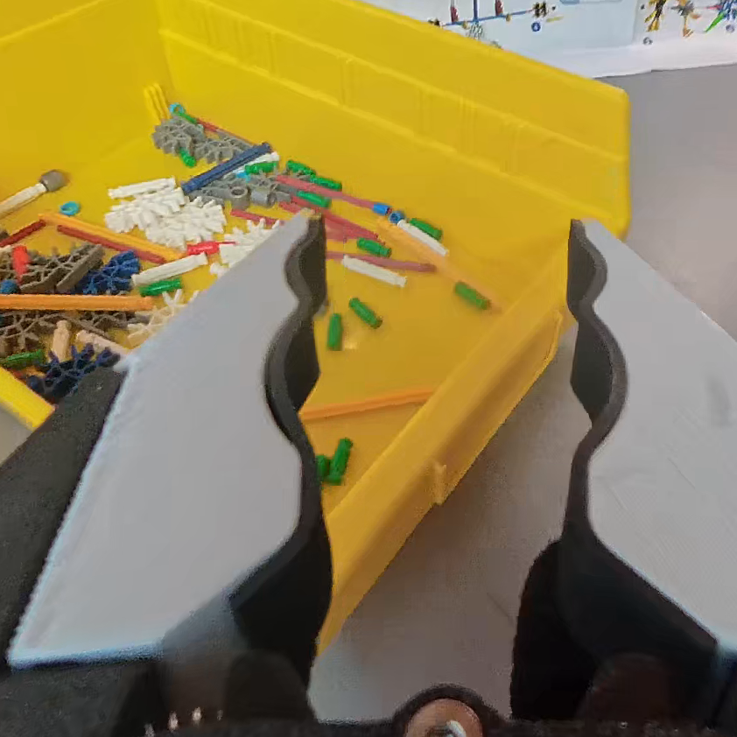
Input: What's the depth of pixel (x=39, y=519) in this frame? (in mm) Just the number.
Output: 80
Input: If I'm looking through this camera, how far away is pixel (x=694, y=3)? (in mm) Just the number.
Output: 458
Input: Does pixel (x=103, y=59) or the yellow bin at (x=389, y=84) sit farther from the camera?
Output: pixel (x=103, y=59)
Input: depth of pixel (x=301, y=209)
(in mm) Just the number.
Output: 364
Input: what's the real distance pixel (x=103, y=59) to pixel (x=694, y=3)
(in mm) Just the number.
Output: 393
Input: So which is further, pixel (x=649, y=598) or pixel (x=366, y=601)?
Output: pixel (x=366, y=601)
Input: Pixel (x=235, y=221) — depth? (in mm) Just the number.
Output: 362
